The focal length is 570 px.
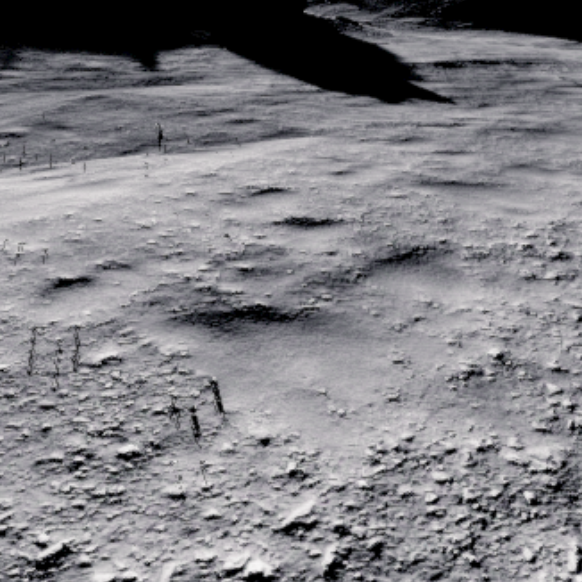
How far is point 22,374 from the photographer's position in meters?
3.29

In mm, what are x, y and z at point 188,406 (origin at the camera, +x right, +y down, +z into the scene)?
(-536, 596, 3086)

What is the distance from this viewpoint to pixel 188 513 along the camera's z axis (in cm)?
244

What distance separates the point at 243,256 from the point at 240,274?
347mm

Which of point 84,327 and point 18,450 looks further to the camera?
point 84,327

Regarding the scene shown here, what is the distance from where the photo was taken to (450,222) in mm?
5804

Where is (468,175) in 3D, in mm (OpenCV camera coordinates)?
(2371, -1550, 7420)

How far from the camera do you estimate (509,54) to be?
22.0 meters

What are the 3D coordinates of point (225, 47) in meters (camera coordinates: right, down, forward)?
(-2.43, -9.26, 21.14)

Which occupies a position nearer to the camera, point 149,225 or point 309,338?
point 309,338

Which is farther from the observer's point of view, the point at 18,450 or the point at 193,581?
the point at 18,450

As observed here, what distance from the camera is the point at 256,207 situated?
234 inches

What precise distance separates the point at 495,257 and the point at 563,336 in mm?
1357

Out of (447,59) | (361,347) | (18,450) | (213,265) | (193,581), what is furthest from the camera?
(447,59)

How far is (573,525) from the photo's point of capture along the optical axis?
2.45m

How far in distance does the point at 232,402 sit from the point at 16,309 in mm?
1780

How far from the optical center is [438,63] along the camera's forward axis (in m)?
18.7

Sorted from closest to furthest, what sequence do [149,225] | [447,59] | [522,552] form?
[522,552] < [149,225] < [447,59]

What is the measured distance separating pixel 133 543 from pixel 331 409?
3.93 feet

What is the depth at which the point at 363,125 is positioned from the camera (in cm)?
1054

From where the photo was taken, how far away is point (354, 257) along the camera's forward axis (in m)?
4.91

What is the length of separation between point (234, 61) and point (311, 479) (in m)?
18.2

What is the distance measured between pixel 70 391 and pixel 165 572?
1307mm
